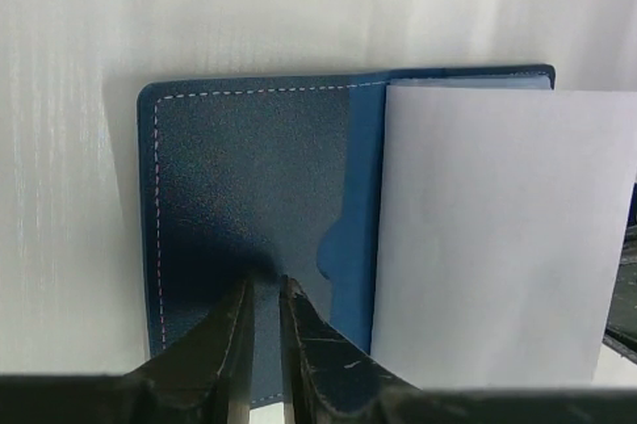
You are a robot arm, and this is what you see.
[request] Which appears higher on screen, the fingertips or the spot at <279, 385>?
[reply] The fingertips
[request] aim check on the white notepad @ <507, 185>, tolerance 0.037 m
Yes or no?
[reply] No
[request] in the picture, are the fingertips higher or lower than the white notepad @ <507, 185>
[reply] Lower
